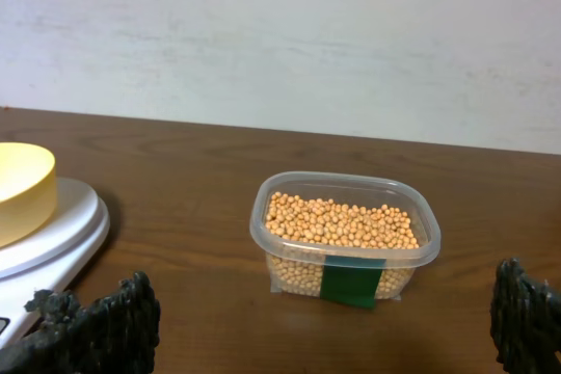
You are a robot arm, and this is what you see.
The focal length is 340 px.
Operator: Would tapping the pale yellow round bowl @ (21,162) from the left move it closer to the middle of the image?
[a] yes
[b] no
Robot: a
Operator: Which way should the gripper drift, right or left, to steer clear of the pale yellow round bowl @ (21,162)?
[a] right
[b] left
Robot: a
